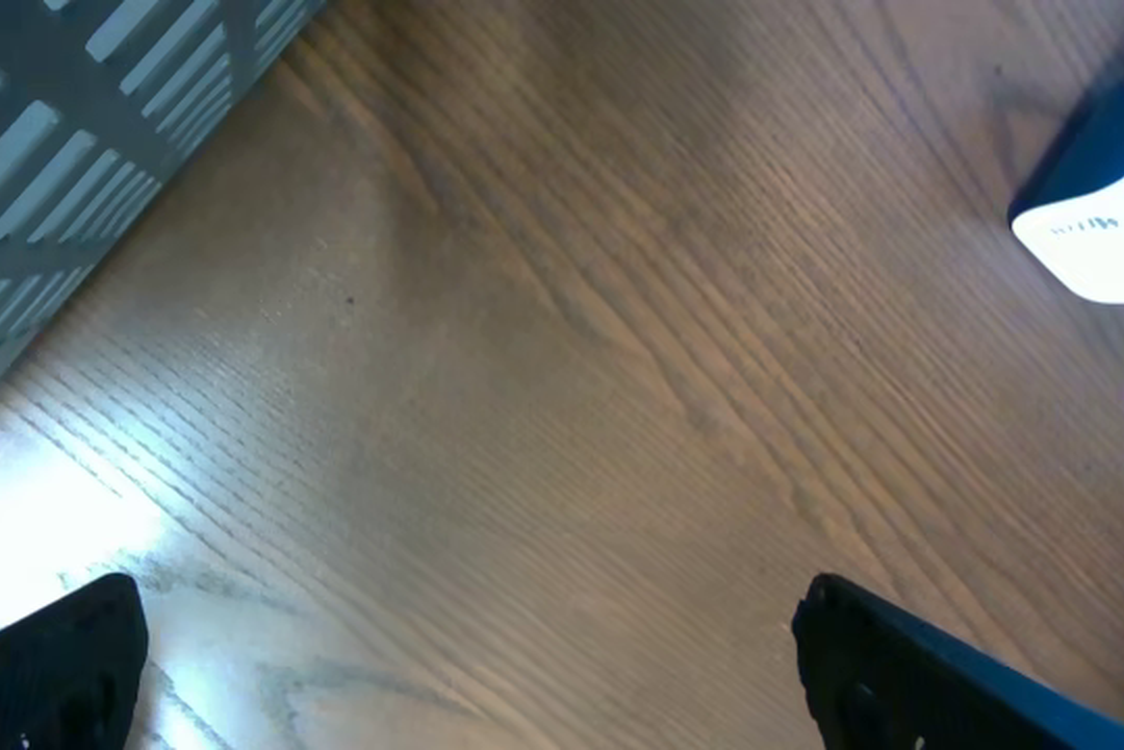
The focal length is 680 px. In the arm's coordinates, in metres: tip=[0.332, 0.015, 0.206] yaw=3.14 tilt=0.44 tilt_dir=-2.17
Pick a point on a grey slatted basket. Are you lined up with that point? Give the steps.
Grey slatted basket: at (5, 117)
Going straight down, the gripper lands at: (339, 405)
Error right in the picture: about -0.068 m
Error up in the picture: about 0.074 m
Picture right, in the arm's axes = (cos(yaw), sin(yaw)) = (cos(3.14), sin(3.14)) = (-1.000, 0.002)
Picture up, in the arm's axes = (-sin(yaw), cos(yaw)) = (-0.002, -1.000)
Move = error right * picture right + error up * picture up = -0.068 * (-1.000, 0.002) + 0.074 * (-0.002, -1.000) = (0.068, -0.074) m
New position = tip + move = (0.332, 0.015) + (0.068, -0.074) = (0.400, -0.059) m
Length of the move = sqrt(0.068^2 + (-0.074)^2) = 0.100 m
Lined up (within 0.02 m)? 0.100 >= 0.02, so no
